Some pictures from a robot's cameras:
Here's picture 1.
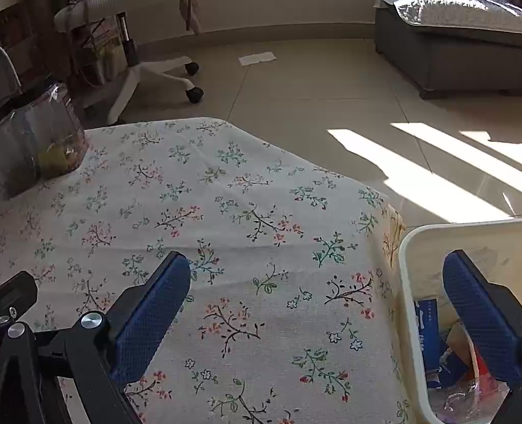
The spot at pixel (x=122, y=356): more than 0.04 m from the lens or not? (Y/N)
Y.
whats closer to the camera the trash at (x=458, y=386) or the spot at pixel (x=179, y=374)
spot at pixel (x=179, y=374)
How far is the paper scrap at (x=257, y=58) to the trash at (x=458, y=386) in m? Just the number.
1.442
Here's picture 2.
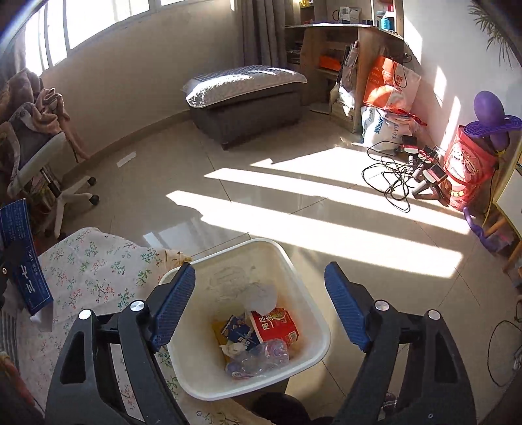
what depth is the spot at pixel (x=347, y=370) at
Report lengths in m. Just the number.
0.350
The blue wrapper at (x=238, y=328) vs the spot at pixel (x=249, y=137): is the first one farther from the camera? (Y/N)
N.
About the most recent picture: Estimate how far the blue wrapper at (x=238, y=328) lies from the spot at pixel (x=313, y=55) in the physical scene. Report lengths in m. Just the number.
1.702
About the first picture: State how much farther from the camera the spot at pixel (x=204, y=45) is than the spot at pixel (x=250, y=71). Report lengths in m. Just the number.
0.331
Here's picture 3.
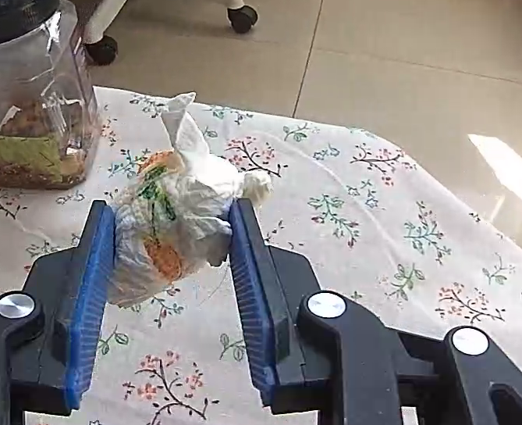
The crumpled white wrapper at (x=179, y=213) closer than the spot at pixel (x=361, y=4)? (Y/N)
Y.
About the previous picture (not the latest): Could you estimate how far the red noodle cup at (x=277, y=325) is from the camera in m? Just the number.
0.367
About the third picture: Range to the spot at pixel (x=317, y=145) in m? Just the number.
0.406
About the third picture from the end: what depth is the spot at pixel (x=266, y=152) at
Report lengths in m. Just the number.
0.448
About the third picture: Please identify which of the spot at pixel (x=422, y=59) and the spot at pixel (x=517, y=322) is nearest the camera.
spot at pixel (x=517, y=322)
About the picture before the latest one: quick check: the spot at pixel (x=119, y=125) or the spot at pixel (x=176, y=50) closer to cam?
spot at pixel (x=176, y=50)
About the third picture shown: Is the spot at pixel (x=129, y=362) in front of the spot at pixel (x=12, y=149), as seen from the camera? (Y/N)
Y.
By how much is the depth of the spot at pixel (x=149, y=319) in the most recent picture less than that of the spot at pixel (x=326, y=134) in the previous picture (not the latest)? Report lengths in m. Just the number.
0.781
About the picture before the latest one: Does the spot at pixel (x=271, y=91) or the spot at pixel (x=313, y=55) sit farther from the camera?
spot at pixel (x=313, y=55)
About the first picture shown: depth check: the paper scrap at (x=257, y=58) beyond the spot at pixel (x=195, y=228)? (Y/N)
Y.
